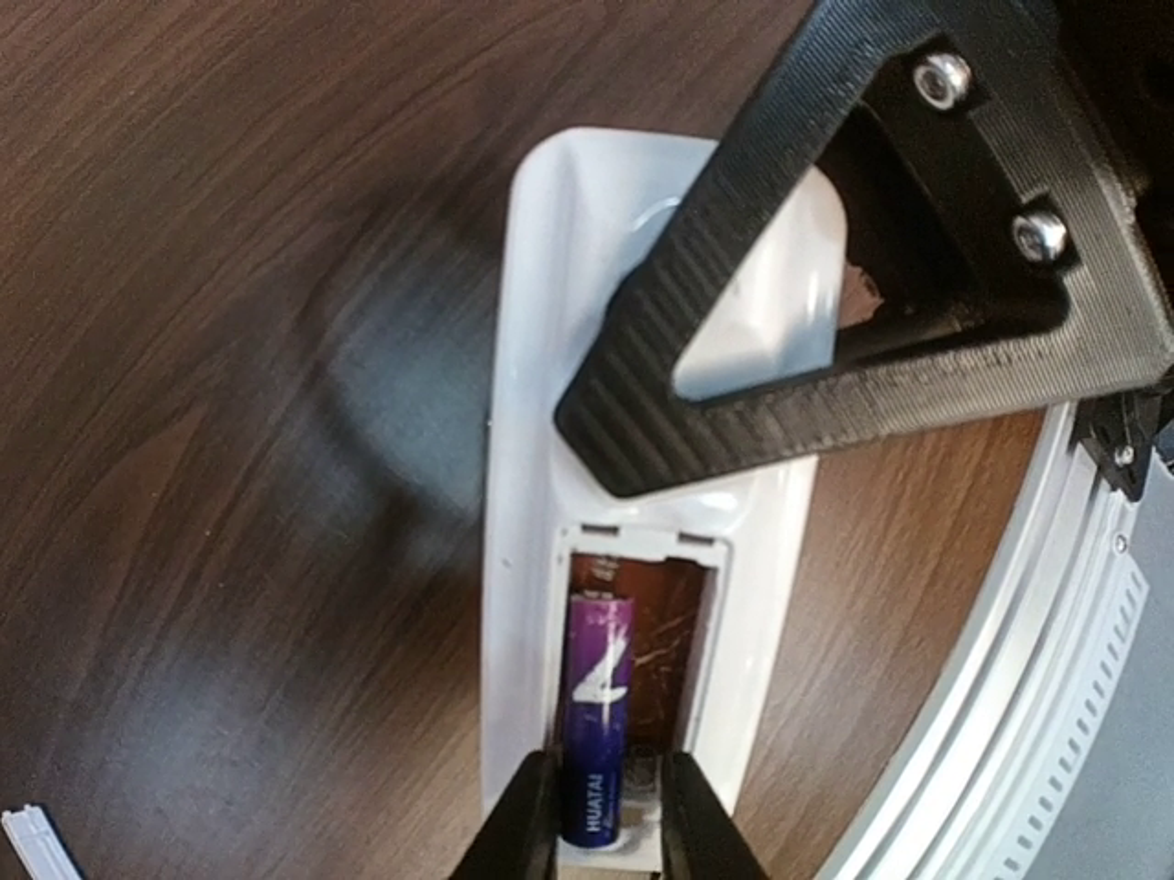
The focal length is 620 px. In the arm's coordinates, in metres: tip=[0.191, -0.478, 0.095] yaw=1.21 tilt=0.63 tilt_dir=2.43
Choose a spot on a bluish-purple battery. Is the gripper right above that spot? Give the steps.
Bluish-purple battery: pixel (598, 715)
Going straight down, the gripper lands at: (610, 778)
Gap right in the image ≈ -0.004 m
Gap up in the image ≈ 0.013 m
Image right, in the arm's axes = (cos(yaw), sin(yaw)) = (cos(1.21), sin(1.21)) = (0.353, 0.936)
Image up, in the arm's axes = (-sin(yaw), cos(yaw)) = (-0.936, 0.353)
Move = gap right × image right + gap up × image up = -0.004 × (0.353, 0.936) + 0.013 × (-0.936, 0.353) = (-0.014, 0.001) m
Goal = tip + move = (0.191, -0.478) + (-0.014, 0.001) = (0.177, -0.477) m
Distance to move = √((-0.014)² + 0.001²) = 0.014 m
Lined up (within 0.02 m)? 0.014 < 0.02, so yes
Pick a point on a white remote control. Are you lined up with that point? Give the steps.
White remote control: pixel (532, 365)
Going straight down, the gripper lands at: (610, 778)
Gap right in the image ≈ -0.016 m
Gap up in the image ≈ 0.063 m
Image right, in the arm's axes = (cos(yaw), sin(yaw)) = (cos(1.21), sin(1.21)) = (0.353, 0.936)
Image up, in the arm's axes = (-sin(yaw), cos(yaw)) = (-0.936, 0.353)
Move = gap right × image right + gap up × image up = -0.016 × (0.353, 0.936) + 0.063 × (-0.936, 0.353) = (-0.065, 0.007) m
Goal = tip + move = (0.191, -0.478) + (-0.065, 0.007) = (0.126, -0.471) m
Distance to move = √((-0.065)² + 0.007²) = 0.065 m
Lined up (within 0.02 m)? 0.065 ≥ 0.02, so no
